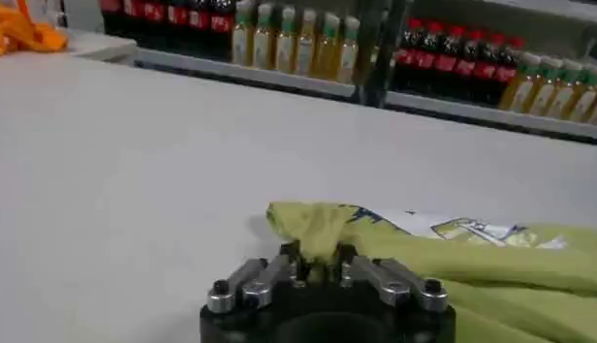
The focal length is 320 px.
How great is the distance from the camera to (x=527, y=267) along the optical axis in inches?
9.77

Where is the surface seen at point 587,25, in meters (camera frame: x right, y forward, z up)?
(1.189, 1.322, 0.600)

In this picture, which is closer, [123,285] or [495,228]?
[123,285]

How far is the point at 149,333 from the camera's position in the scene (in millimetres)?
162

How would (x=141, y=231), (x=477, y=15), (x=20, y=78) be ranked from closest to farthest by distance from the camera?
(x=141, y=231) < (x=20, y=78) < (x=477, y=15)

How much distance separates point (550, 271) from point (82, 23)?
4.748 ft

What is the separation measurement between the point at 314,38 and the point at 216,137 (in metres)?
0.81

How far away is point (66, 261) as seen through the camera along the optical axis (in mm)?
191

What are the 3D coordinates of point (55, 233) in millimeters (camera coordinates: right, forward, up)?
(-161, 209, -41)

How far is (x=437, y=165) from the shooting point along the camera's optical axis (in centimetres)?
43.1

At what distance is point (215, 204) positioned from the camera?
267 mm

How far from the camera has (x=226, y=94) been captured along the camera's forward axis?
0.54 m

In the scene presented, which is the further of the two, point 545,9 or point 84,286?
point 545,9

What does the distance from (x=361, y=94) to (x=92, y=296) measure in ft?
3.22

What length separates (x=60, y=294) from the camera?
0.17 metres

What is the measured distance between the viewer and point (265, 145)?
1.273 feet

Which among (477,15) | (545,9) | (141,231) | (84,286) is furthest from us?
(477,15)

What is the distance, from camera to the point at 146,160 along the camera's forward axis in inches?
12.22

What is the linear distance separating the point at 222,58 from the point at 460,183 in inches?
36.42

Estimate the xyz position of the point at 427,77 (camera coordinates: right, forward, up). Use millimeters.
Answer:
(451, 1116, 326)

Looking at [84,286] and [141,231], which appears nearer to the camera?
[84,286]

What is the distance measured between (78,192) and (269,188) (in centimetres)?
15.7

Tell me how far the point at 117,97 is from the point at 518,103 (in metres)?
1.26
